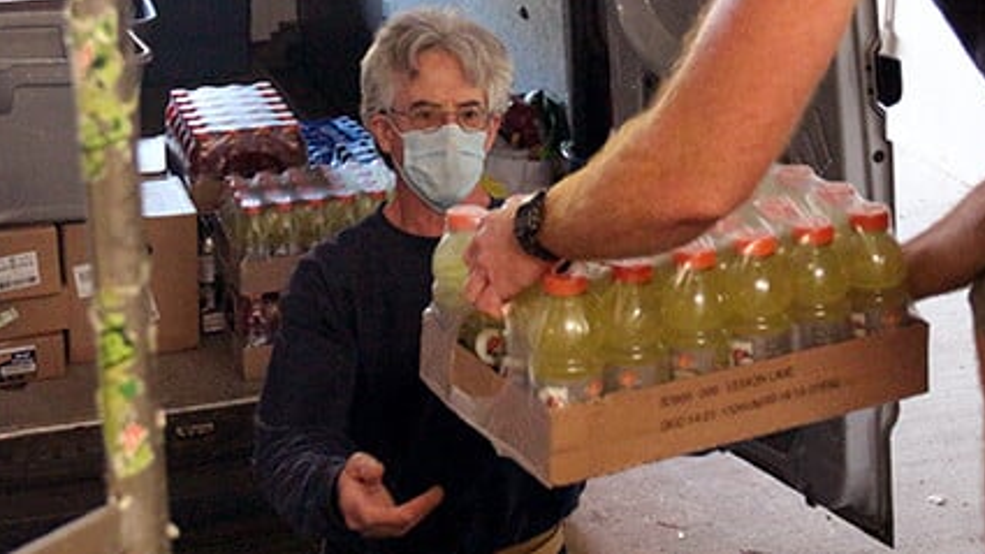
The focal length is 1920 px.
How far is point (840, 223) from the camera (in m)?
2.871
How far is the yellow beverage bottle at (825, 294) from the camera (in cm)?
273.8
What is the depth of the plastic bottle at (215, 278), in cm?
462.9
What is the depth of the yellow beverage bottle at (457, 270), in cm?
273.8
